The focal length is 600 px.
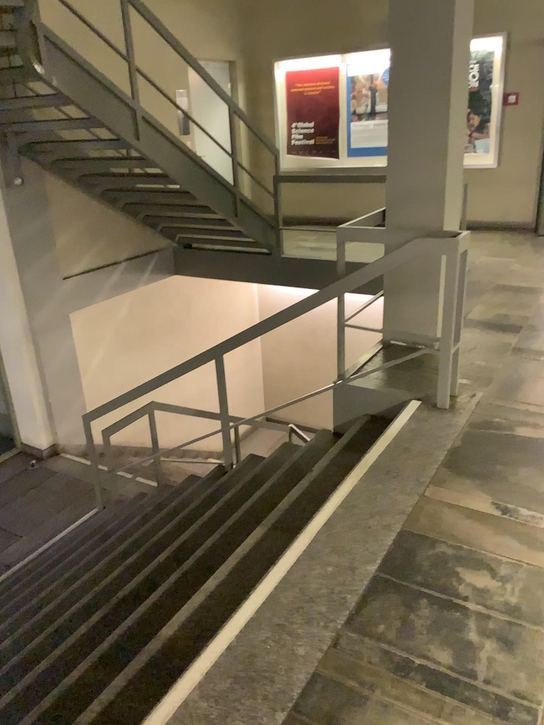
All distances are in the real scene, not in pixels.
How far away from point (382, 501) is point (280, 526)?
46cm

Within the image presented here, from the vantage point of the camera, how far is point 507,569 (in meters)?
2.05

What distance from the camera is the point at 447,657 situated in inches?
68.3

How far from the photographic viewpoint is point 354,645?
5.86ft

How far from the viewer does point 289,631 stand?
1851 millimetres

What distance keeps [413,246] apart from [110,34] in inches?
117

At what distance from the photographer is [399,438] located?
294 centimetres

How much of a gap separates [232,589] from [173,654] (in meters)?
0.33

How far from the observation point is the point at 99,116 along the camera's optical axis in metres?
4.52

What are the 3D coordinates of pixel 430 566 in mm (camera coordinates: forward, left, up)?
(2084, -554, -734)

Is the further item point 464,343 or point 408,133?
point 464,343

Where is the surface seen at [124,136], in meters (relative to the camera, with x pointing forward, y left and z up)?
(4.79, 1.16, 1.74)

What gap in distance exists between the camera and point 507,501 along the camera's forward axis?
239cm

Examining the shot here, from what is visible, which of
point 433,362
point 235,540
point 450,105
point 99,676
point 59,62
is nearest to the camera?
point 99,676

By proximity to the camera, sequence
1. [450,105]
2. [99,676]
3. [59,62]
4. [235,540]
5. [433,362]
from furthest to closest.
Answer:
[59,62]
[450,105]
[433,362]
[235,540]
[99,676]

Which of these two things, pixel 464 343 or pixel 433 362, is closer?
pixel 433 362

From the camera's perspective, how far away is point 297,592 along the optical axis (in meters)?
2.01

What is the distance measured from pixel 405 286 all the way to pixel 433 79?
4.10 feet

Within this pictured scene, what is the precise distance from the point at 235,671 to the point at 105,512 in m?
3.42

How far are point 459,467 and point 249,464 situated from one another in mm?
1506

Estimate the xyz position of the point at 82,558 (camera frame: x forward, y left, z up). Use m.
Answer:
(3.78, 1.19, -1.28)

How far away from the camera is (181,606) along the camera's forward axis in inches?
88.1

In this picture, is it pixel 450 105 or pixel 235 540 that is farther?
pixel 450 105
